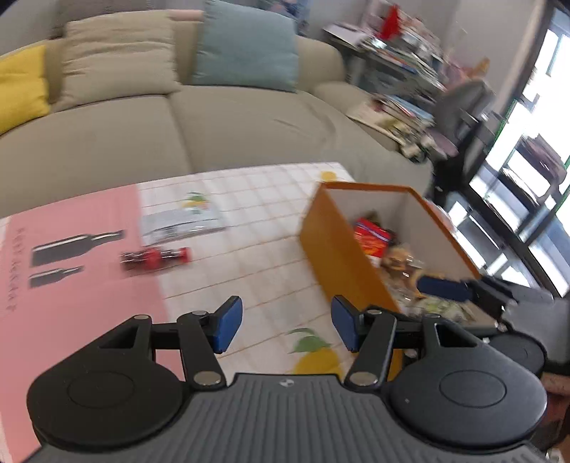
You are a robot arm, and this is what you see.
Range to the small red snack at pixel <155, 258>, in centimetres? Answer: The camera is 31.1 cm from the small red snack at pixel <155, 258>.
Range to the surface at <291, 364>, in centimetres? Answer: The camera is 29.2 cm from the surface at <291, 364>.
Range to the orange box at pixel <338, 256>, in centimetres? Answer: The camera is 33.4 cm from the orange box at pixel <338, 256>.
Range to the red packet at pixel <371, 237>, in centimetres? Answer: The camera is 41.2 cm from the red packet at pixel <371, 237>.
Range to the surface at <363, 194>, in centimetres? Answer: The camera is 40.9 cm from the surface at <363, 194>.
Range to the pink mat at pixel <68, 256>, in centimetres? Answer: The camera is 29.0 cm from the pink mat at pixel <68, 256>.
